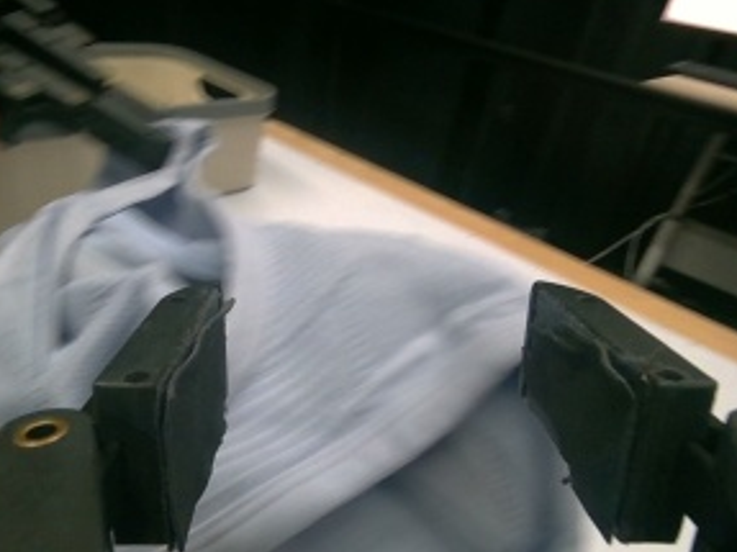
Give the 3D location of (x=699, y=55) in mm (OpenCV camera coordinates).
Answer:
(852, -570, 1505)

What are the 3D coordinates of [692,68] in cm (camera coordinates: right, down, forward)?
(76.5, -49.3, 138.2)

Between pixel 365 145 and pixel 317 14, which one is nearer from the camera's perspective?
pixel 317 14

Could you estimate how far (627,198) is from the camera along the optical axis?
192.5 cm

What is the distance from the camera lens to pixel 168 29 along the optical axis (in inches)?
52.03

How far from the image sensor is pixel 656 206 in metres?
1.849

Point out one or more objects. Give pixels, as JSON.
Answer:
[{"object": "blue cloth", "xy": [365, 350]}]

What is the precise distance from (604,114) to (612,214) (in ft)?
1.102

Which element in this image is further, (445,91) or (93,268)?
(445,91)

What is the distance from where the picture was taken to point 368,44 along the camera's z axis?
1518 mm

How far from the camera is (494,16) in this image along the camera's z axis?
1.493 m

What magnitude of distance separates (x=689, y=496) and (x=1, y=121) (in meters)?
0.290

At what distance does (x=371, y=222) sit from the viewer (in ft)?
1.702

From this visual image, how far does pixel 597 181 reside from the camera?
6.559 ft

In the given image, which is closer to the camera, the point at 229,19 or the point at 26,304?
the point at 26,304

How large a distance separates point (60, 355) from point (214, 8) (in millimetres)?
1408

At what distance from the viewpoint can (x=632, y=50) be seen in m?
1.903

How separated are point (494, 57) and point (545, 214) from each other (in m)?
1.068
